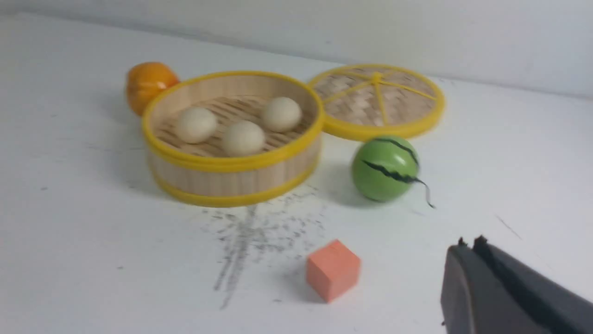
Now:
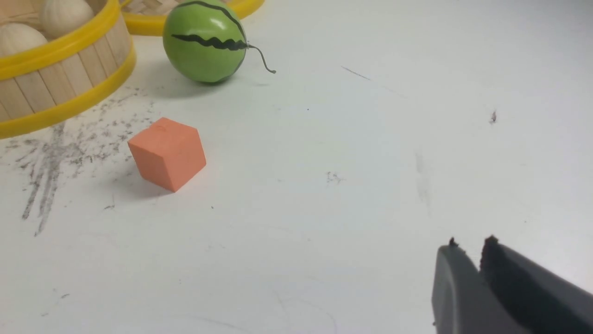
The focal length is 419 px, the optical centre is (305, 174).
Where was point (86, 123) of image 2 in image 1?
[272, 212]
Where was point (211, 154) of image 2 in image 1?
[363, 277]
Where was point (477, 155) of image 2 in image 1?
out of view
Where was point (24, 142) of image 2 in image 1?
[226, 215]
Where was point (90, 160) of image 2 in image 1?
[269, 249]
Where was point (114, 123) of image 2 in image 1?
[292, 218]
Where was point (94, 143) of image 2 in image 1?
[275, 233]
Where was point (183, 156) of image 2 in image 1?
[344, 280]
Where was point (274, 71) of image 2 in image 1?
[434, 206]
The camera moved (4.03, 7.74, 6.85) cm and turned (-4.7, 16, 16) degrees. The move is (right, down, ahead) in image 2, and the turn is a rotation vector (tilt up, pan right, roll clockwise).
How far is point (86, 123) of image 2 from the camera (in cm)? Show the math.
Match in image 1: (272, 212)
Lens distortion: small
Corrected for the turn = (272, 212) rotated by (4.7, -16, -16) degrees = (158, 204)
Disparity in y = 204 - 123 = 81 px
Pixels from centre = 204 - 174 = 30 px
Depth = (focal length * move down - pixels from centre * move ahead) / disparity = (419 * 7.74 - 30 * 6.85) / 81 = (3243.06 - 205.5) / 81 = 3037.56 / 81 = 37.5 cm
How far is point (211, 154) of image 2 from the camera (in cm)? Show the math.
Match in image 1: (363, 277)
Lens distortion: small
Corrected for the turn = (363, 277) rotated by (4.7, -16, -16) degrees = (268, 237)
Disparity in y = 237 - 154 = 83 px
Pixels from centre = 237 - 174 = 63 px
Depth = (focal length * move down - pixels from centre * move ahead) / disparity = (419 * 7.74 - 63 * 6.85) / 83 = (3243.06 - 431.55) / 83 = 2811.51 / 83 = 33.9 cm
